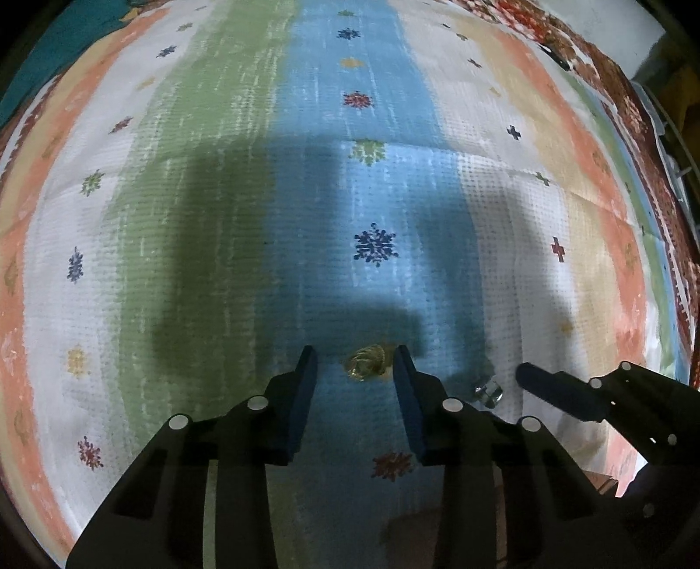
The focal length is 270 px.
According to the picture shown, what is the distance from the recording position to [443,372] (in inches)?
5.18

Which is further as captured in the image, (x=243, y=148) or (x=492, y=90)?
(x=492, y=90)

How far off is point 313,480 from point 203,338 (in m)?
0.088

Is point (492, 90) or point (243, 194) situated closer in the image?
point (243, 194)

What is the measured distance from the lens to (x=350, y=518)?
10.7 cm

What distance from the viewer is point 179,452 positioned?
0.168 ft

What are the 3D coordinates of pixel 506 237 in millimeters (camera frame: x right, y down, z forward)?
(97, -33, 150)

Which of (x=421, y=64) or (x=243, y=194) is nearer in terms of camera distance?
(x=243, y=194)

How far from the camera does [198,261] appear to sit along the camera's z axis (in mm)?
117

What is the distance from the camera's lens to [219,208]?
12.4cm

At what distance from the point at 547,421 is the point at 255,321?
0.201m

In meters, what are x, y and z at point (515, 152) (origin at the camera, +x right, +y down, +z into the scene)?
(0.132, -0.111, 0.171)

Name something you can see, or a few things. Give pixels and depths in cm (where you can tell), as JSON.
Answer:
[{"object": "striped cloth", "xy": [245, 210], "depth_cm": 12.7}, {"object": "gold ring", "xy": [365, 361]}, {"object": "silver ring", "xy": [488, 391]}]

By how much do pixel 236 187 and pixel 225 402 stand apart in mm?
109

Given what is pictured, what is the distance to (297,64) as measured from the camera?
0.506ft

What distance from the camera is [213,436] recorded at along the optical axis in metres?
0.064

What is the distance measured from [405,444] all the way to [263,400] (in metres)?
0.084

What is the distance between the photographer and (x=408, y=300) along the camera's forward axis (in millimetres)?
134
